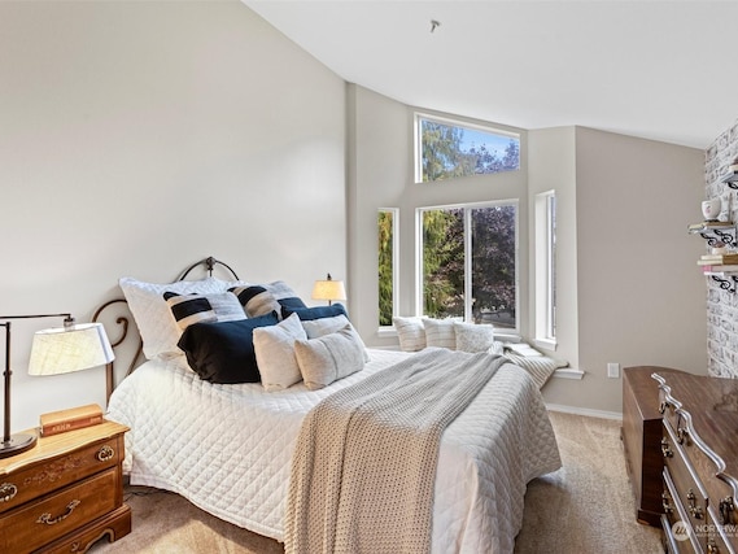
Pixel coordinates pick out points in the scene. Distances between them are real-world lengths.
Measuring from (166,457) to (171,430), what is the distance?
0.50ft

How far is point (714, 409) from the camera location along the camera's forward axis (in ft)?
5.01

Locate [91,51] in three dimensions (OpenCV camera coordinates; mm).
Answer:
(-1610, -1307, 2315)

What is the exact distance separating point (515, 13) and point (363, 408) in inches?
88.1

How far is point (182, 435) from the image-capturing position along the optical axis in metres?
2.11

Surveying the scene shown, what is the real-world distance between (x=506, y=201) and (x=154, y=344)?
3676 millimetres

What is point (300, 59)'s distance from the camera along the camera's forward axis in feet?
13.2

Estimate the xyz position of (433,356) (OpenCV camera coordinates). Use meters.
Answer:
(0.42, 0.52, 2.72)

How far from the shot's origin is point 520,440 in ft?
6.91

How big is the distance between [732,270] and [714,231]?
65 centimetres

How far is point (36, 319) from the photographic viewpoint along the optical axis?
2.07 metres

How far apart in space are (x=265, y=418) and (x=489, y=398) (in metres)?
1.08

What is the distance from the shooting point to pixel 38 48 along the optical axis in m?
2.07

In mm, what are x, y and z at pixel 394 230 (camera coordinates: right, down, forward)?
(308, -569, 5021)

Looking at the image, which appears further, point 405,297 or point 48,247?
point 405,297

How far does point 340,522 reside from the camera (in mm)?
1573

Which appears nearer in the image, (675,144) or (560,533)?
(560,533)

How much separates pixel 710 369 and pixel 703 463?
2.65 metres

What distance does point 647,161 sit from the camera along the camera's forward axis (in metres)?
3.51

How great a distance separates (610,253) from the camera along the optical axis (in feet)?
12.0

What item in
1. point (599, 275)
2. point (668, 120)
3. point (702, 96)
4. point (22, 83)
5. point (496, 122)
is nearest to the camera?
point (22, 83)

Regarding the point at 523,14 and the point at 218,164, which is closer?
the point at 523,14

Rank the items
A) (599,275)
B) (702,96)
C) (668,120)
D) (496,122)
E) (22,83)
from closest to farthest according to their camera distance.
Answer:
(22,83) < (702,96) < (668,120) < (599,275) < (496,122)
